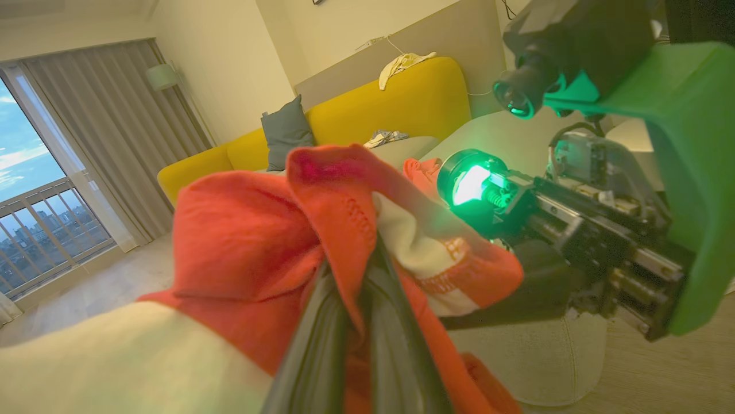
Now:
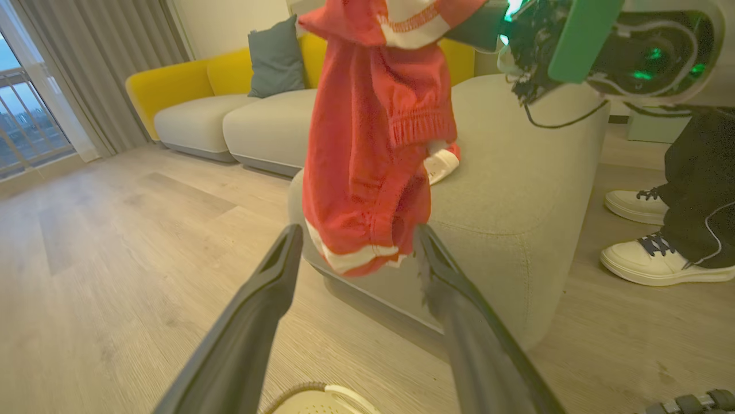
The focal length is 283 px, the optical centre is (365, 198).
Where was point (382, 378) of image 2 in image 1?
out of view
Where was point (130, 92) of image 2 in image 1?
[161, 184]
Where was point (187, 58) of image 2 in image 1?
[209, 145]
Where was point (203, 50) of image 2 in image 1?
[223, 135]
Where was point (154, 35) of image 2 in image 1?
[179, 129]
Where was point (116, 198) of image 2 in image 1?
[156, 285]
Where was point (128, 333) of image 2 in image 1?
out of view
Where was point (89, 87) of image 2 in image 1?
[125, 184]
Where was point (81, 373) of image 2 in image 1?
out of view
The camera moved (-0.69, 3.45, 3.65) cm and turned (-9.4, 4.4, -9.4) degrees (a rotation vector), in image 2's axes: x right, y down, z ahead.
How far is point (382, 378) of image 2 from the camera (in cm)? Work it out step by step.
Match in image 1: out of view, so can't triangulate
Depth ≈ 55.2 cm
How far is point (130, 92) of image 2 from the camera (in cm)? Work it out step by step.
Match in image 1: (161, 184)
Lens distortion: too large to triangulate
Depth ≈ 235.0 cm
